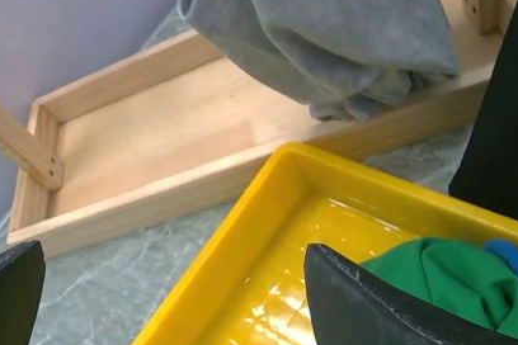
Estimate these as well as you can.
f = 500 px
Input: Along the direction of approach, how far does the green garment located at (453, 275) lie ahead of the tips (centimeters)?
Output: It's 7.8 centimeters.
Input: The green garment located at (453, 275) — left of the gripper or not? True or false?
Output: false
